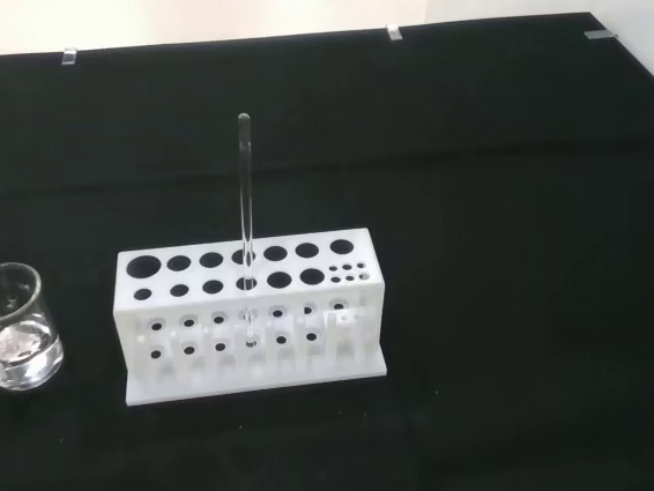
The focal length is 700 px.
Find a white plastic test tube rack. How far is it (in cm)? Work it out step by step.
Position in the image: (319, 291)
Edge pixels: (118, 329), (383, 298)
Apparent span = sqrt((383 - 118)^2 + (329 - 298)^2) = 267 px
True span: about 22.7 cm
Distance from the camera = focal length * true span / apparent span = 700 * 22.7 / 267 = 59.5 cm
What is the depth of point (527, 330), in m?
0.671
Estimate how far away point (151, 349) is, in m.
0.612
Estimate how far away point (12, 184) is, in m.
0.842
